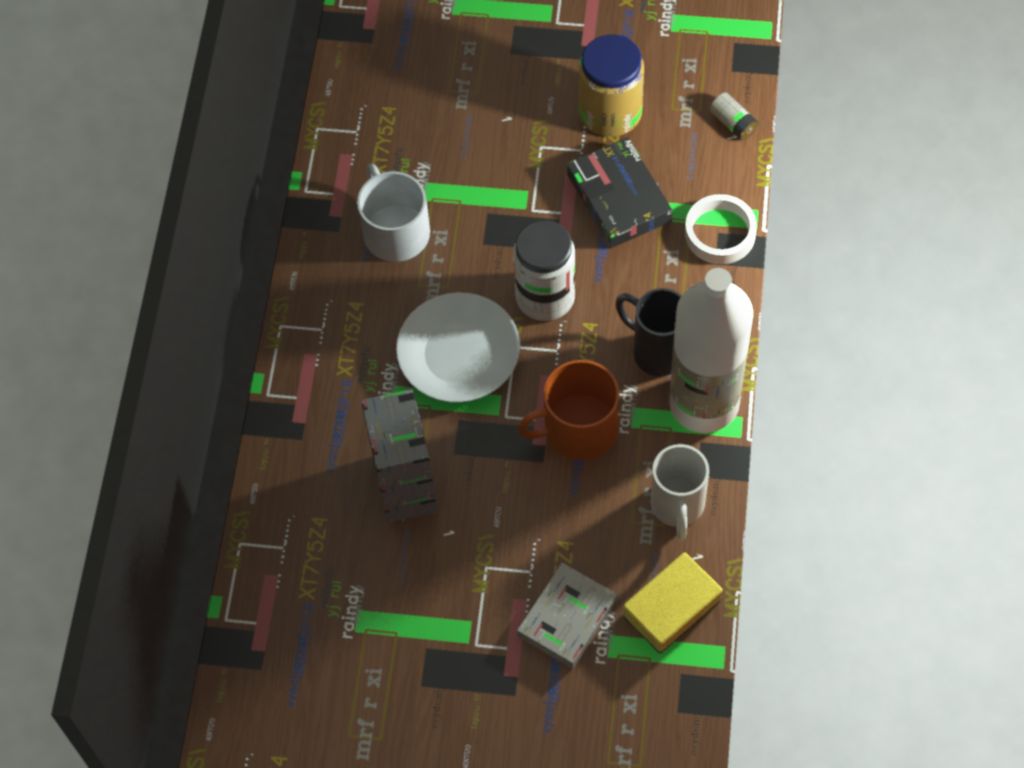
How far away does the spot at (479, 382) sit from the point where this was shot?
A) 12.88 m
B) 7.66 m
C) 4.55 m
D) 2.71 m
D
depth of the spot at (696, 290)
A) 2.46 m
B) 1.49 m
A
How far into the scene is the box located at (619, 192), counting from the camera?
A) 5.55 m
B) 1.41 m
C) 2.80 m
C
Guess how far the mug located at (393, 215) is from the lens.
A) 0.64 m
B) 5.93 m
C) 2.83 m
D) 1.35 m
C
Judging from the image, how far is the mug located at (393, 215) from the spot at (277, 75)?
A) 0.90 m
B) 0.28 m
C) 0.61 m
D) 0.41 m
B
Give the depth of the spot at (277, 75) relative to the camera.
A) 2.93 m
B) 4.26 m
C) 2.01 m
A
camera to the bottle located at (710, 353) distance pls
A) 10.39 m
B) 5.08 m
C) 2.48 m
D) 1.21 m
C
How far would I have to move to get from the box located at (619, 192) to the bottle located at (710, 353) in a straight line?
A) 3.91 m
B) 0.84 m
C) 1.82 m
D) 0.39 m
D
